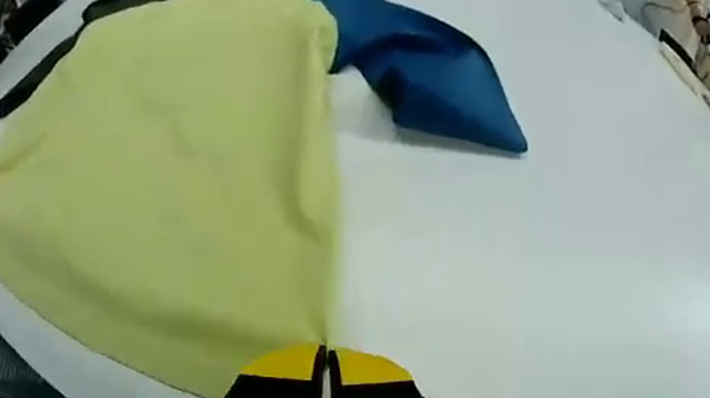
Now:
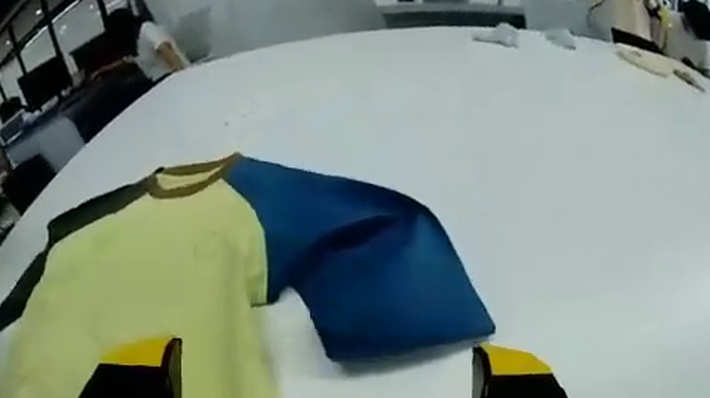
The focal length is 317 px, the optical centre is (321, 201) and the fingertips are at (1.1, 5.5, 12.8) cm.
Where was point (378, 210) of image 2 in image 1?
[438, 34]
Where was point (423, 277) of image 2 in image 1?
[475, 87]
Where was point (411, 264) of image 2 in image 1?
[465, 77]
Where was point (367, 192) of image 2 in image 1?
[428, 21]
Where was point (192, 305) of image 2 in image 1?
[259, 66]
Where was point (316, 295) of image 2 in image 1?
[381, 75]
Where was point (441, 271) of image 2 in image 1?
[488, 90]
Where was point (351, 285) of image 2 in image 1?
[413, 75]
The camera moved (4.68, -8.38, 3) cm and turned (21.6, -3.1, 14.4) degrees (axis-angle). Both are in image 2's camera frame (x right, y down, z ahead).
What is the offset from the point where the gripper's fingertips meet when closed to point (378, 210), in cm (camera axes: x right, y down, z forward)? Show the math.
Match in image 1: (438, 34)
Lens distortion: too large to triangulate
Estimated depth ≈ 26.2 cm
Right of the camera = (x - centre x) × depth / focal length = (378 - 321) × 26.2 / 317 = 4.7 cm
Down from the camera = (y - centre y) × depth / focal length = (210 - 201) × 26.2 / 317 = 0.7 cm
From the fingertips = (right, down, depth) - fingertips = (4.7, 0.7, 26.2) - (1.1, 5.5, 12.8) = (3.6, -4.8, 13.4) cm
If I closed now, would that point be between the fingertips? no
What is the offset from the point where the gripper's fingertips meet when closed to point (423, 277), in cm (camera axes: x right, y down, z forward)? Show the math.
Match in image 1: (475, 87)
Lens distortion: too large to triangulate
Estimated depth ≈ 19.7 cm
Right of the camera ≈ 6.7 cm
Down from the camera ≈ 5.0 cm
From the fingertips = (right, down, depth) - fingertips = (6.7, 5.0, 19.7) - (1.1, 5.5, 12.8) = (5.6, -0.5, 6.9) cm
If I closed now, would that point be between the fingertips? no
